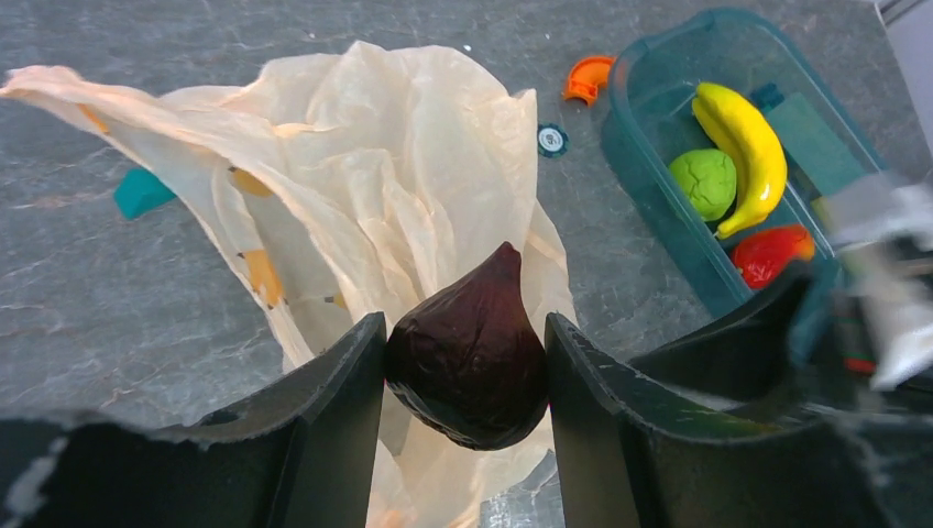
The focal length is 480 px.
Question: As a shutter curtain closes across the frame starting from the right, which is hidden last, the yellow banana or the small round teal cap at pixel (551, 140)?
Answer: the small round teal cap

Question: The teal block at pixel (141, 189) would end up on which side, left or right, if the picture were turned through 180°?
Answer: right

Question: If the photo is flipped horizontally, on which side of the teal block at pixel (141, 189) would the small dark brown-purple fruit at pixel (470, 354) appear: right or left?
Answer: left

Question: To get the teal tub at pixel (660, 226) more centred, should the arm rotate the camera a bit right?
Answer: yes

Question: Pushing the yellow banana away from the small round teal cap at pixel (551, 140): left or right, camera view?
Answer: right

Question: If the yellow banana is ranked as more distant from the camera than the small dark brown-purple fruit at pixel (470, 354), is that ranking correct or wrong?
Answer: correct

